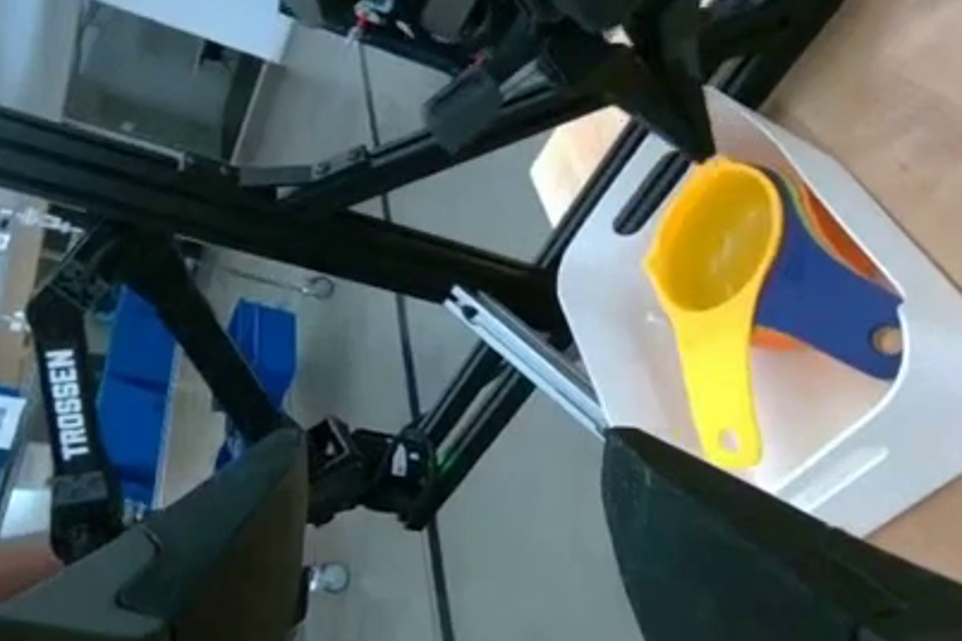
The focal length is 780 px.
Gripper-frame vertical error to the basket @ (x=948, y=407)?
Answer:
Down by 59 mm.
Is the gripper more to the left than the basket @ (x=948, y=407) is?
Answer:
Yes.
